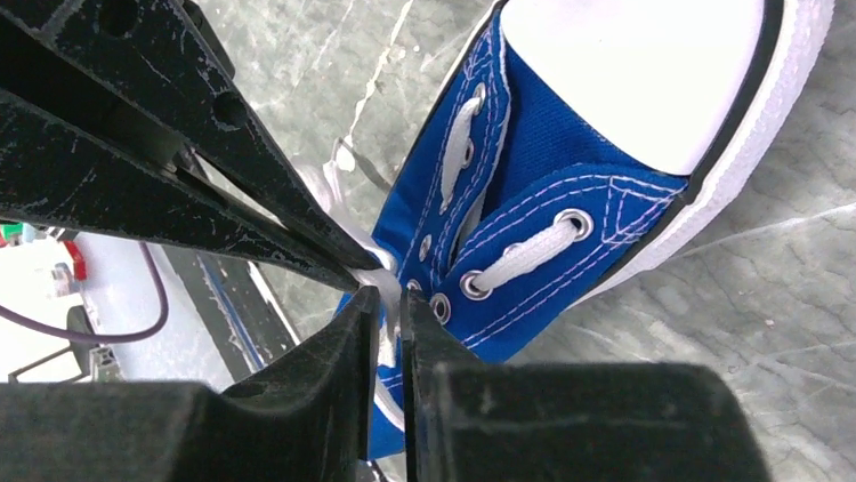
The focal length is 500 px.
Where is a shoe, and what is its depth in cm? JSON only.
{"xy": [623, 85], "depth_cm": 11.2}
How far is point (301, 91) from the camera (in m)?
0.273
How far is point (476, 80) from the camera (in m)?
0.150
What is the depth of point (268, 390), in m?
0.071
